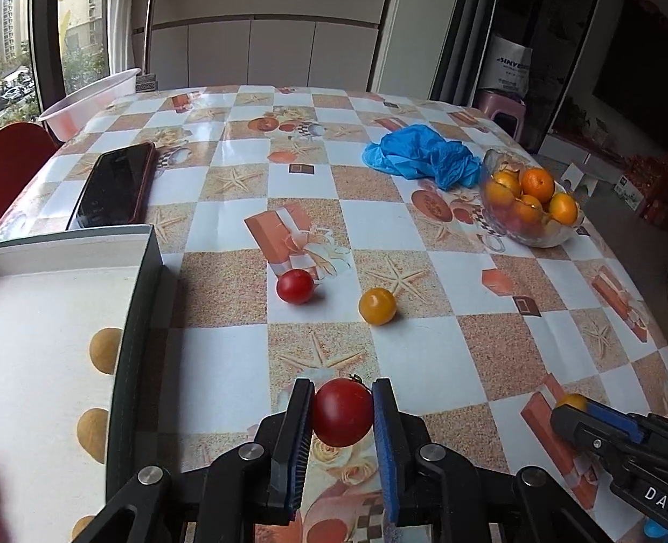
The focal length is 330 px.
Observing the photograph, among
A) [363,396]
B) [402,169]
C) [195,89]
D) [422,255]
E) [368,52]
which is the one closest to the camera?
[363,396]

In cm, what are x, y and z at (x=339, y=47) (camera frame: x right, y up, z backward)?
(1.7, 104.6, -129.3)

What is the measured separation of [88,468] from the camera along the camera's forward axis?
0.373 ft

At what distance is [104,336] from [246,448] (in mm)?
123

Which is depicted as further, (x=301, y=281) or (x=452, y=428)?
(x=301, y=281)

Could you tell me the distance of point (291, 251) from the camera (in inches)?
9.61

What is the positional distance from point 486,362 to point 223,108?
478mm

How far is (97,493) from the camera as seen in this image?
4.18 inches

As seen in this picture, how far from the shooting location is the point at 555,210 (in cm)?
29.3

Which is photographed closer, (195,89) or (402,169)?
(402,169)

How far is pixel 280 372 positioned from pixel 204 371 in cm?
4.4

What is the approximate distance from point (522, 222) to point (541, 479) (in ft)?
0.88

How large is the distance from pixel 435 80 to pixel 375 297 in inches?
60.38

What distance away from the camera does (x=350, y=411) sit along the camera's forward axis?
103 millimetres

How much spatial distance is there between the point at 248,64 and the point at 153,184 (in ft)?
4.44

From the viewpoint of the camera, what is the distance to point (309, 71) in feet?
4.51

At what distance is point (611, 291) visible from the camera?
0.27 metres

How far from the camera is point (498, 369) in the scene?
194 mm

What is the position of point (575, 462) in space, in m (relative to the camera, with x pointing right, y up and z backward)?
(0.160, -0.122, -0.149)

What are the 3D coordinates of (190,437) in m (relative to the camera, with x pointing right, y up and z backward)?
(-0.075, -0.083, -0.144)

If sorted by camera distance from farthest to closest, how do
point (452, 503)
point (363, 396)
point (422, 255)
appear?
point (422, 255) → point (363, 396) → point (452, 503)

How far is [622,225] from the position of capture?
1.78m

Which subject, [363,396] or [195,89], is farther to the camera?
[195,89]
